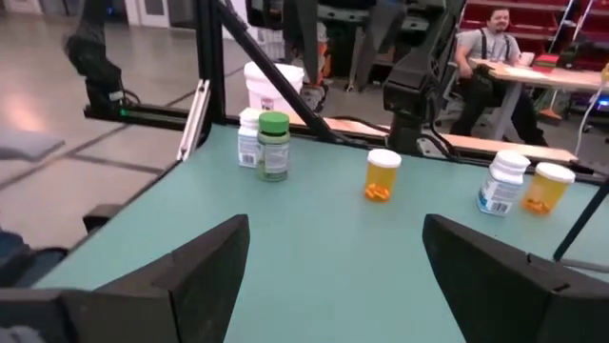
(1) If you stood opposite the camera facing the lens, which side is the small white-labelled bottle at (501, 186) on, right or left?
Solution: left
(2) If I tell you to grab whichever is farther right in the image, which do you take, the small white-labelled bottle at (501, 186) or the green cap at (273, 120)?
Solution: the small white-labelled bottle
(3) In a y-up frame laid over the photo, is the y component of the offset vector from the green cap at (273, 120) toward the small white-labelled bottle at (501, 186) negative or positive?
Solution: negative
